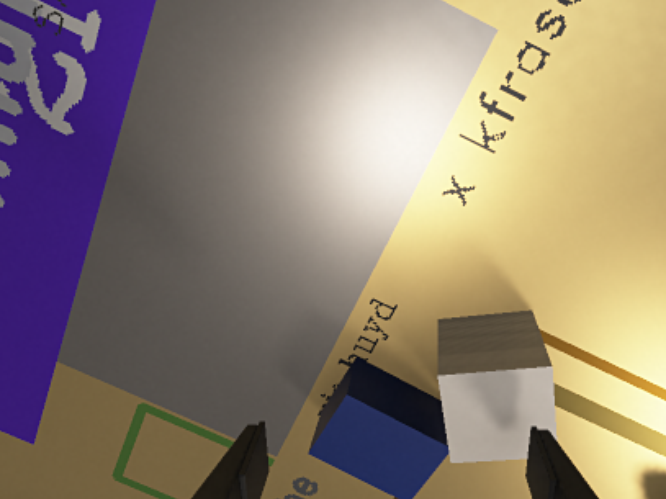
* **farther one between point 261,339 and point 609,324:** point 261,339
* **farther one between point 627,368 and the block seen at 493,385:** point 627,368
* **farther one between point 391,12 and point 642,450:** point 642,450
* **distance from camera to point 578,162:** 13.6cm
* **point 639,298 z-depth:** 14.7cm
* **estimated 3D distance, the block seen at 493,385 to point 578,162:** 6.6cm
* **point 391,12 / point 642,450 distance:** 16.4cm
